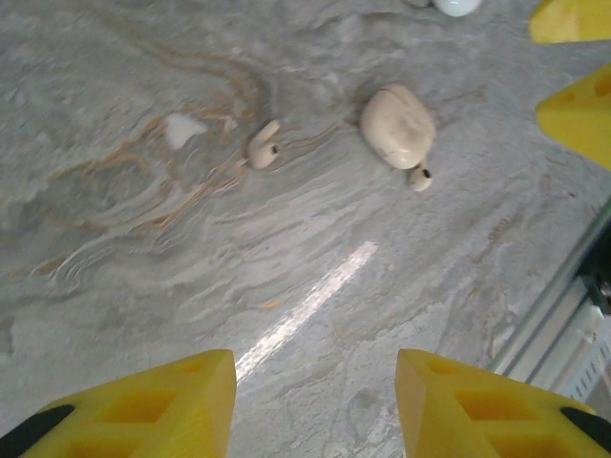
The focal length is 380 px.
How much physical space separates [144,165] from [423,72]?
209 millimetres

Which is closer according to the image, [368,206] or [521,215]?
[368,206]

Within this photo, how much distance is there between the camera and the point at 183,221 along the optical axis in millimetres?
205

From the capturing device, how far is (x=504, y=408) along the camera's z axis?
0.068 m

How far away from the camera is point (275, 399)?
23.2 centimetres

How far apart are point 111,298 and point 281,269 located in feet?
0.309

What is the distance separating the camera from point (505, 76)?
1.052 feet

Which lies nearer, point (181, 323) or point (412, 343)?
point (181, 323)

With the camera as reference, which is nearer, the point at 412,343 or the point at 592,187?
the point at 412,343

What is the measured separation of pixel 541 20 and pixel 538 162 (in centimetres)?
19.1

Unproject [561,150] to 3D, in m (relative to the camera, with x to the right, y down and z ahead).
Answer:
(0.244, -0.077, 0.360)

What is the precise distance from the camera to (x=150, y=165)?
197 millimetres

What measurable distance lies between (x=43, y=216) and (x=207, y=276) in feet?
0.276

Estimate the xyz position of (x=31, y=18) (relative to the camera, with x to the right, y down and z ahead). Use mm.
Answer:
(-130, -98, 173)

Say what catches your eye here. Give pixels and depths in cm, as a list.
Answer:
- case [398, 125]: 24.1 cm

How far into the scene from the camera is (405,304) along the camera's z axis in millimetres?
276

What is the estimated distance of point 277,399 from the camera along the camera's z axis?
0.763ft

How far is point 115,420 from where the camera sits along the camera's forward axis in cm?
6.6
